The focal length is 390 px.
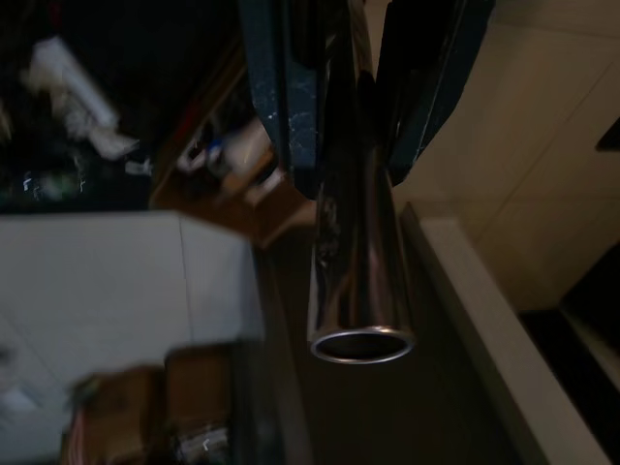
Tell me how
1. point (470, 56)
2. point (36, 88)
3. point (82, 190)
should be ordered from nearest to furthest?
point (470, 56)
point (36, 88)
point (82, 190)

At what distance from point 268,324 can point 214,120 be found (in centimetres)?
47.4

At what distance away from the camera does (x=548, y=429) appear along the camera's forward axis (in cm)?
81.5

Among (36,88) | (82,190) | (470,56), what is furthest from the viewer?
(82,190)

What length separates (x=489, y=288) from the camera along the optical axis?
102.6 centimetres

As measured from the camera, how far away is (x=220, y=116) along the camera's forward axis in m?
0.767

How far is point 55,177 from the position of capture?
31.89 inches

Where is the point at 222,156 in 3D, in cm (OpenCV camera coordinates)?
(-17.8, -17.6, 79.6)

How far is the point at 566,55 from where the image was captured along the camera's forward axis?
0.922 metres

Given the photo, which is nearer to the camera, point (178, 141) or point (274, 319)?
point (178, 141)

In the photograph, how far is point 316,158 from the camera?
76 millimetres

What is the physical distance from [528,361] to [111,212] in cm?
106.9

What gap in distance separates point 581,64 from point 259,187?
862mm

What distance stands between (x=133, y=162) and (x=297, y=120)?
0.891 m

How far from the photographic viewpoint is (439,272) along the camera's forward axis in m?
1.059

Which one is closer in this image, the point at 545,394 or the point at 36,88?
the point at 36,88

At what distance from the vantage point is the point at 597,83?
3.311 ft

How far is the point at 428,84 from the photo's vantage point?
68 mm

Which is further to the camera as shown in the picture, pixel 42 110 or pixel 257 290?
pixel 257 290

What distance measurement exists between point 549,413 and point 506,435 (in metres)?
0.106

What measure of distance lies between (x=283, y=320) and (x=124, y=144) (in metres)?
0.527

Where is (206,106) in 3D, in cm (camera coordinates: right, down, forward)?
(-17.8, -23.8, 67.2)

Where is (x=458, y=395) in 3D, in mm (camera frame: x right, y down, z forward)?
(350, 358, 889)
